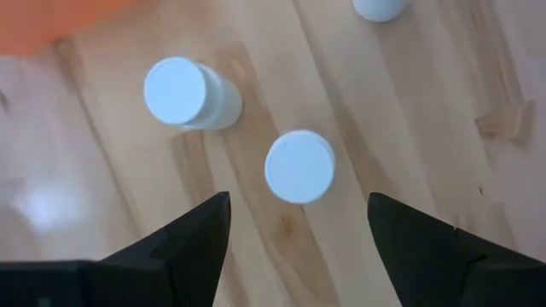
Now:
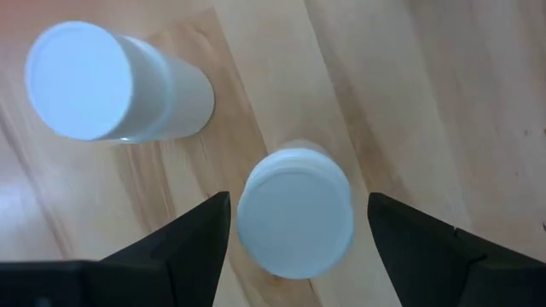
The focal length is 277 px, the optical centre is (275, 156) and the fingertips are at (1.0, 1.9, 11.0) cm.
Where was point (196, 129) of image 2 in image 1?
[231, 123]
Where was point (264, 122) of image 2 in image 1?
[279, 118]
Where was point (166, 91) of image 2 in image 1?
[218, 98]
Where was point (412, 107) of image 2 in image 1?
[384, 110]
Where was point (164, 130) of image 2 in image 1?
[215, 122]
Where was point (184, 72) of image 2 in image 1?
[227, 87]
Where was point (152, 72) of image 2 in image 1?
[213, 87]
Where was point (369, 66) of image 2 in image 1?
[354, 83]
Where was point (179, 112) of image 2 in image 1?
[224, 111]
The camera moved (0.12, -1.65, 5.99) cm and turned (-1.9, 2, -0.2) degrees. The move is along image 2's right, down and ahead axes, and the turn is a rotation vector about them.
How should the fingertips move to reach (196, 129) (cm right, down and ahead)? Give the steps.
In image 1: (231, 123)
Lens distortion: small
Corrected for the turn = (231, 123) rotated by (1.9, -2, 0.2) degrees = (221, 113)
Shift in x = 221 - 196 = 25 px
Pixels from centre = 221 - 275 = -54 px
Depth = (focal length × move right - pixels from centre × move ahead) / shift = (277 × 0.12 - (-54) × 5.99) / 25 = (33.24 - (-323.46)) / 25 = 356.7 / 25 = 14.3 cm
Right of the camera = (x - centre x) × depth / focal length = (196 - 275) × 14.3 / 277 = -4.1 cm
Down from the camera = (y - centre y) × depth / focal length = (129 - 156) × 14.3 / 277 = -1.4 cm
From the fingertips = (right, down, depth) - fingertips = (-4.1, -1.4, 14.3) - (1.0, 1.9, 11.0) = (-5.1, -3.3, 3.3) cm
If I closed now, would that point be between the fingertips? no
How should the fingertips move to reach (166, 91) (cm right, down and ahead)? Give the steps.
In image 1: (218, 98)
Lens distortion: small
Corrected for the turn = (218, 98) rotated by (1.9, -2, 0.2) degrees = (208, 88)
Shift in x = 208 - 166 = 42 px
Pixels from centre = 208 - 275 = -67 px
Depth = (focal length × move right - pixels from centre × move ahead) / shift = (277 × 0.12 - (-67) × 5.99) / 42 = (33.24 - (-401.33)) / 42 = 434.57 / 42 = 10.3 cm
Right of the camera = (x - centre x) × depth / focal length = (166 - 275) × 10.3 / 277 = -4.1 cm
Down from the camera = (y - centre y) × depth / focal length = (91 - 156) × 10.3 / 277 = -2.4 cm
From the fingertips = (right, down, depth) - fingertips = (-4.1, -2.4, 10.3) - (1.0, 1.9, 11.0) = (-5.1, -4.3, -0.7) cm
If I closed now, would that point be between the fingertips? no
